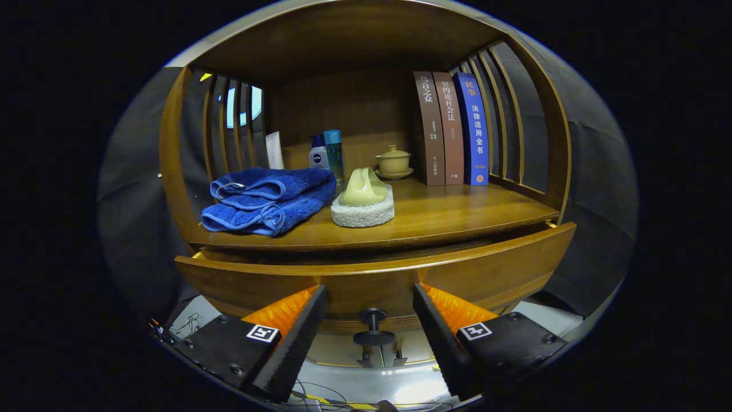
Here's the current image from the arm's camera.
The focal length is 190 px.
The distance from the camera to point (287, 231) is 20 centimeters.
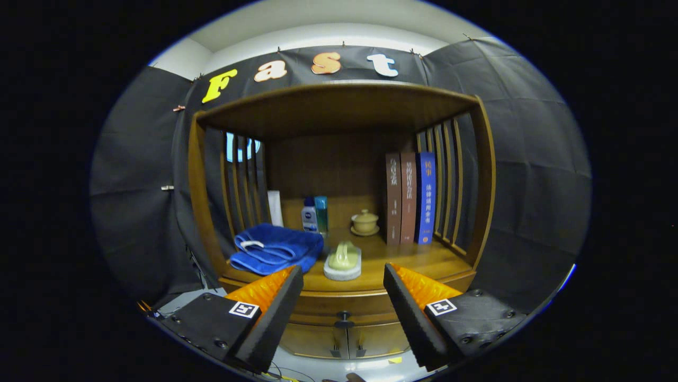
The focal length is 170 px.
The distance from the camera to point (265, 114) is 27 centimeters.
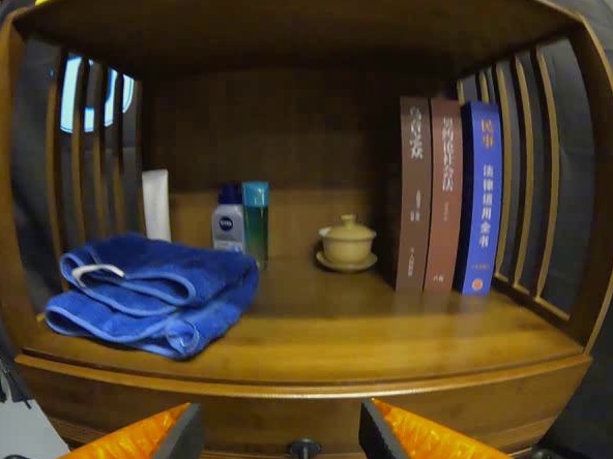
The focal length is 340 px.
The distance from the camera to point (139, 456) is 8 centimeters.
